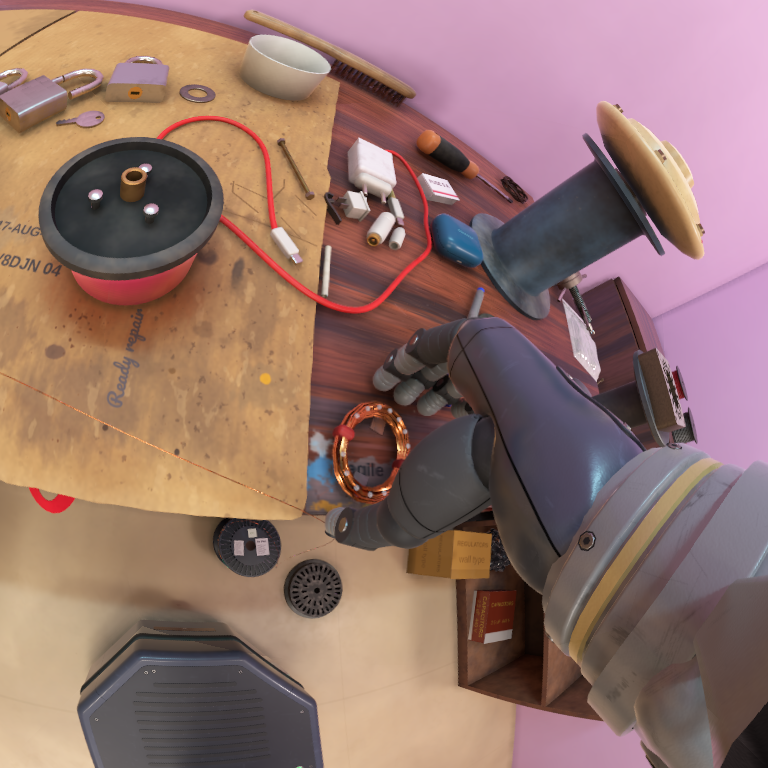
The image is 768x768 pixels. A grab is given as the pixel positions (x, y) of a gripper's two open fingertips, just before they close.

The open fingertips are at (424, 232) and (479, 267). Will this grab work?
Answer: Yes

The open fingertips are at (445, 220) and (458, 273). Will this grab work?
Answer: Yes

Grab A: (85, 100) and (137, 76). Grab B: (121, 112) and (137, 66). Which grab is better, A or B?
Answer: B

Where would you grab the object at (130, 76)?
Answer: [[97, 86], [176, 89]]

